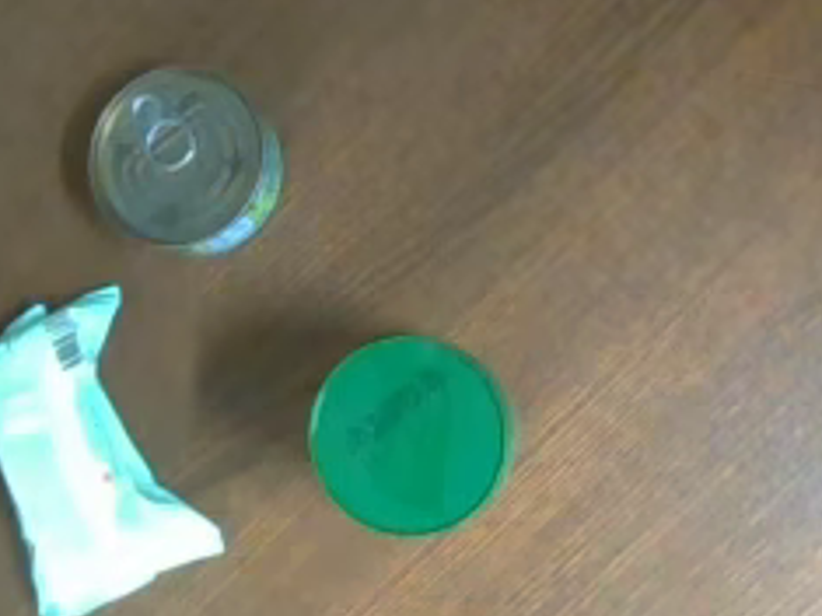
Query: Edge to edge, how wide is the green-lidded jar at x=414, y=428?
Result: Approx. 6.7 centimeters.
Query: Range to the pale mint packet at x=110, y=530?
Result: Approx. 45.2 centimeters.
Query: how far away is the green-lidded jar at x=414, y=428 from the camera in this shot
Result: Approx. 37.5 centimeters.
